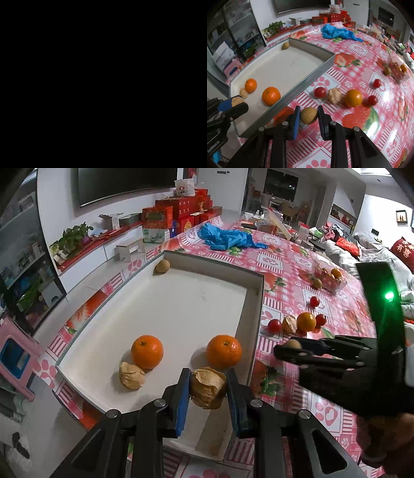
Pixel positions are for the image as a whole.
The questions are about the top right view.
**Work out how far the blue bag at 337,32 is from the camera's viewpoint. Answer in inches.**
11.0

**I'm wondering how far the yellow-orange tomato at 353,97 is from the strawberry tablecloth at 354,117. Answer in inches.**
1.6

**camera distance: the yellow-orange tomato at 353,97 less than the point at 314,72? True or false?**
true

**Depth of the round tan fruit at 309,116 from the viewer? Answer in inches.**
4.0

**The husked fruit at 335,95: more than 2 inches from the lens or not? True or false?**
true

**depth from camera for the point at 254,85
Answer in inches.**
6.7

